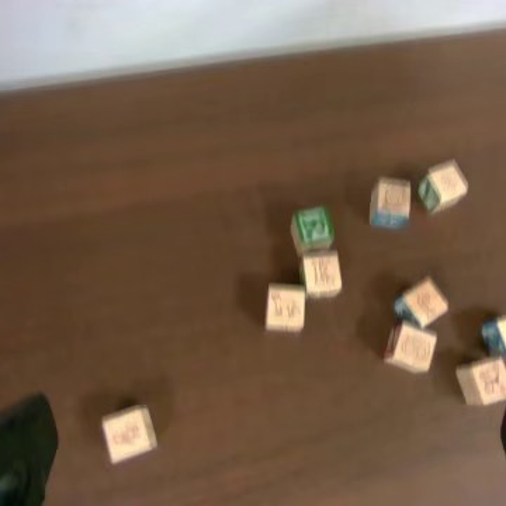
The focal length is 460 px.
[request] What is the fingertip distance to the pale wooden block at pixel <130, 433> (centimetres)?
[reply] roughly 28 cm
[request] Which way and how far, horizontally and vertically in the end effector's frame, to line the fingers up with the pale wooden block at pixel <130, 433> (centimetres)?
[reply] left 11 cm / down 19 cm
